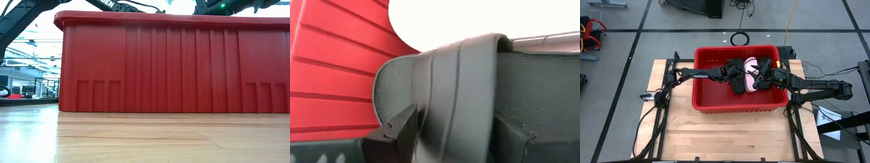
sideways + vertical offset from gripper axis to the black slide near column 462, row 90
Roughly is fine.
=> 6 mm to the right; 20 mm up.
